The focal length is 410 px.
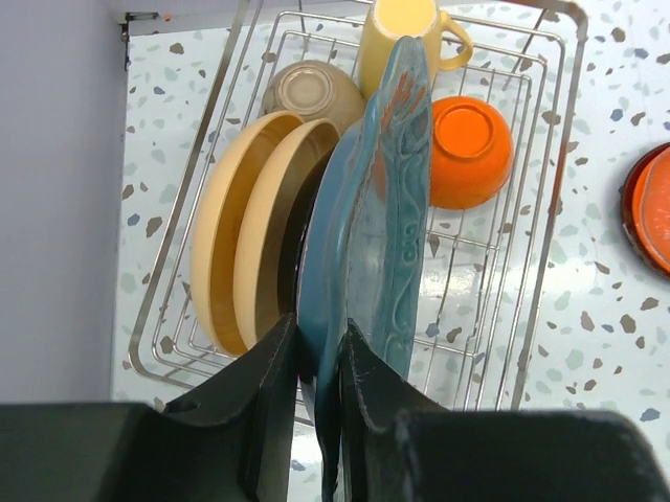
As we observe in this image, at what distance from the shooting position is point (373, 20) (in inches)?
13.61

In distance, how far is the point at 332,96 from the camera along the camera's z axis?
38.1 centimetres

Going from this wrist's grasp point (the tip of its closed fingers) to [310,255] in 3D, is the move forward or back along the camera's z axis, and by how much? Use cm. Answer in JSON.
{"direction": "back", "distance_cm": 1.8}

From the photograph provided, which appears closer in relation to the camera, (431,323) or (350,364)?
(350,364)

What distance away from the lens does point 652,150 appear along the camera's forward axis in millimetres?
415

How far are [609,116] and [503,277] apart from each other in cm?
22.0

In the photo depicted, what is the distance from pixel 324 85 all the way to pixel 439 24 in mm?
112

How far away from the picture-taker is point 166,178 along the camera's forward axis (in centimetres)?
46.7

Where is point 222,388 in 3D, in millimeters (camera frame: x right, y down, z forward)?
(-23, 26, 80)

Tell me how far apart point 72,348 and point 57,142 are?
8.41 inches

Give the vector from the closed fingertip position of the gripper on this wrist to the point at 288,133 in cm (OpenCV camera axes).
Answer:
(-2.9, -11.0, 14.0)

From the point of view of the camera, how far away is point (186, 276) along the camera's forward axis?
446mm

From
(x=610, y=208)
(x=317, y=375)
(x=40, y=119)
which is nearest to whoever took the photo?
(x=317, y=375)

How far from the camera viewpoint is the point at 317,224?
0.133 metres

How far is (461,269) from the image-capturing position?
429 mm

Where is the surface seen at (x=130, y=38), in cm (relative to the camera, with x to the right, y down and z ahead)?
(-26.3, -26.9, 50.2)

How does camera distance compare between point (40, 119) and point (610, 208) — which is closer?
point (40, 119)

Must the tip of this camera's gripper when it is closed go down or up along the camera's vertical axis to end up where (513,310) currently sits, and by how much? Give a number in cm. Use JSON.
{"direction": "down", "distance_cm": 3.3}

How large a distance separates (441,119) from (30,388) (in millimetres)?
451

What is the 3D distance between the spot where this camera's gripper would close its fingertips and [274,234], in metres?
0.109

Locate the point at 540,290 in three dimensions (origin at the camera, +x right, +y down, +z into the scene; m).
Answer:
(0.206, 0.037, 0.420)

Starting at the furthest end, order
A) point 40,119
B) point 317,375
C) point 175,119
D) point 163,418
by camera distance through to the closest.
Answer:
1. point 175,119
2. point 40,119
3. point 317,375
4. point 163,418

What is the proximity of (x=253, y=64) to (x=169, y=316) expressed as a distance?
30.8cm

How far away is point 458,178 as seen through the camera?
383 mm

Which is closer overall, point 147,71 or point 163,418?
point 163,418

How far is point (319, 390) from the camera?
0.121m

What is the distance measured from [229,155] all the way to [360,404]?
0.687 ft
